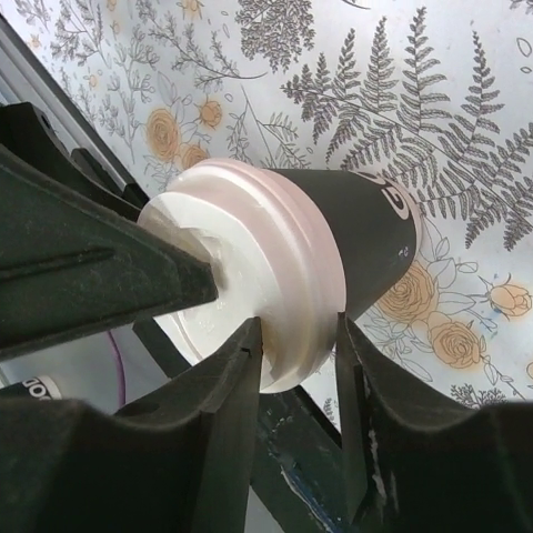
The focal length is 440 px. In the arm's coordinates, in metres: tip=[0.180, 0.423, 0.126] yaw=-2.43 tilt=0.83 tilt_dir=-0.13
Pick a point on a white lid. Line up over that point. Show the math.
White lid: at (265, 239)
Where the gripper would land: (299, 327)
Gap right in the picture ≈ -0.008 m
Gap up in the picture ≈ 0.031 m
Picture right, in the arm's axes = (cos(yaw), sin(yaw)) = (cos(-2.43), sin(-2.43)) = (-0.757, -0.653)
Picture up, in the arm's axes = (-sin(yaw), cos(yaw)) = (0.653, -0.757)
Move = gap right × picture right + gap up × picture up = -0.008 × (-0.757, -0.653) + 0.031 × (0.653, -0.757) = (0.026, -0.018) m
Target = tip + move = (0.180, 0.423) + (0.026, -0.018) = (0.206, 0.405) m
Distance to move = √(0.026² + (-0.018)²) = 0.032 m
Already lined up (within 0.02 m)? 0.032 ≥ 0.02, so no
